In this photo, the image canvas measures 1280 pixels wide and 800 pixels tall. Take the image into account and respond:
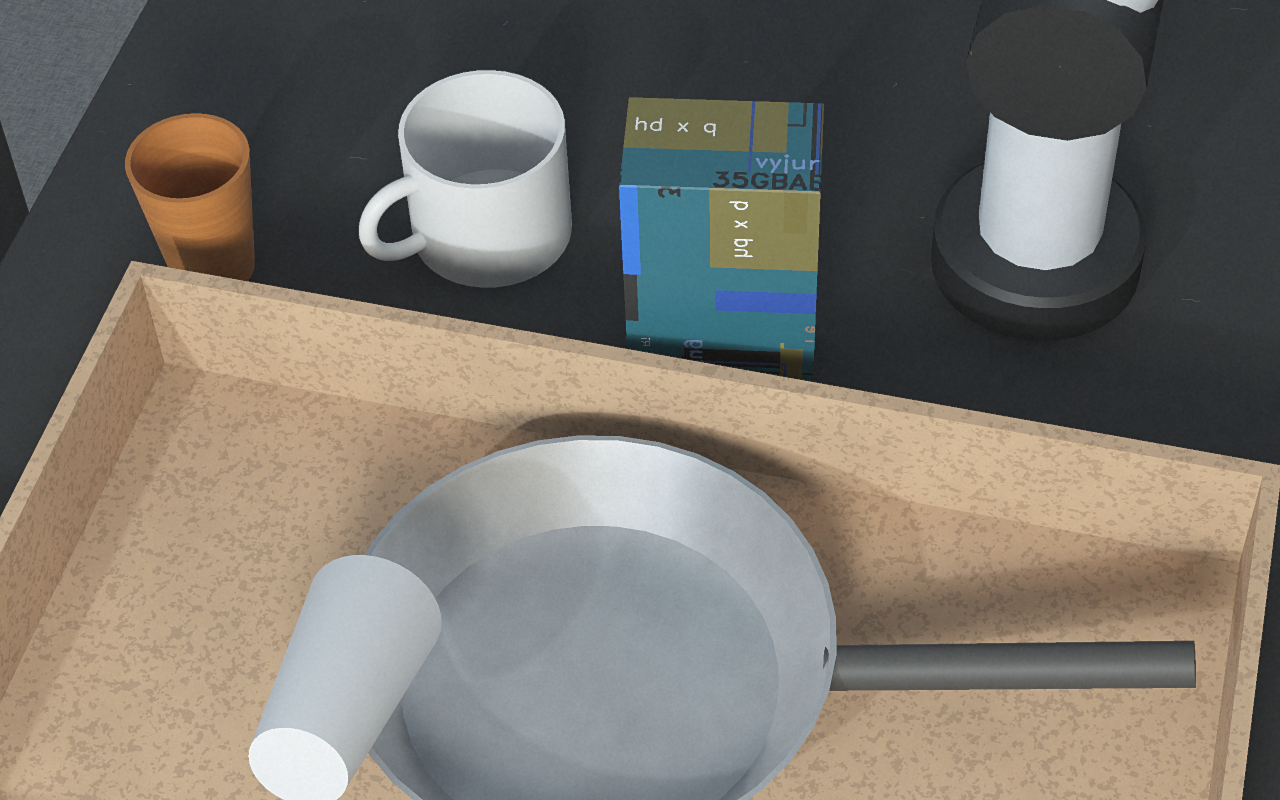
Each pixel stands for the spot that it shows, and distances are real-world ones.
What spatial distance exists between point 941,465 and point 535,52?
414 millimetres

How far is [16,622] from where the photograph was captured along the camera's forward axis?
4.089 ft

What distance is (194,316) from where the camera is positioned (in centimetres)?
134.0

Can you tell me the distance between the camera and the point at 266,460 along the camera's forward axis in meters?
1.335

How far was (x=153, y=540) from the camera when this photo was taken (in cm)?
130.4

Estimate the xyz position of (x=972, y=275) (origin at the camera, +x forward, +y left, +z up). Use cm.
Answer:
(136.2, -18.0, 6.7)

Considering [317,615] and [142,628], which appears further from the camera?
[142,628]

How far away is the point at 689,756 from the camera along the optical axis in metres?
1.210

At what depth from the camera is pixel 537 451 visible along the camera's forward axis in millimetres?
1281

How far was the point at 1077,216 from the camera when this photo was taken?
52.50 inches

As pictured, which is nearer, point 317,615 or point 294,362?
point 317,615

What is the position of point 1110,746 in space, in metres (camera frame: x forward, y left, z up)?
(1.211, -0.226, -0.167)

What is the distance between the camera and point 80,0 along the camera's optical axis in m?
2.884

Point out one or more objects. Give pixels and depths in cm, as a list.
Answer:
- mug [480,149]: 145.1 cm

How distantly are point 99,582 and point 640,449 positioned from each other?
0.936 feet

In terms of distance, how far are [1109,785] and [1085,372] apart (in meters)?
0.258

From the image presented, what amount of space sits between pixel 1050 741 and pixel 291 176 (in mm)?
561

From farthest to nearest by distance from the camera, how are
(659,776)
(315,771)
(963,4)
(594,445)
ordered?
(963,4)
(594,445)
(659,776)
(315,771)
